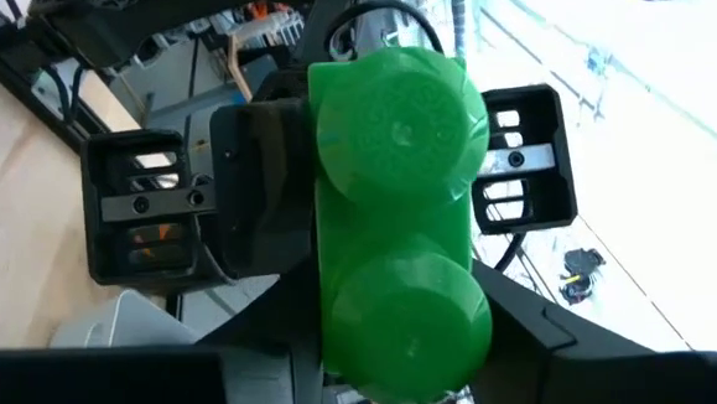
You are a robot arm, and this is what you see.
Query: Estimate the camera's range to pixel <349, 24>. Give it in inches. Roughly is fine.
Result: Roughly 13 in.
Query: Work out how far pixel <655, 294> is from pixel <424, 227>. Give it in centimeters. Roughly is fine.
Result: approx 420 cm
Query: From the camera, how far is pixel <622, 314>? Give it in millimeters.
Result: The depth is 3711 mm.
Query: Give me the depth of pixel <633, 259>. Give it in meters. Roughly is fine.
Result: I'd estimate 3.59 m.
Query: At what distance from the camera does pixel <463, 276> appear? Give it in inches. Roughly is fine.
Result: 3 in, roughly.
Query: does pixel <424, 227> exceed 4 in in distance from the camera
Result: no
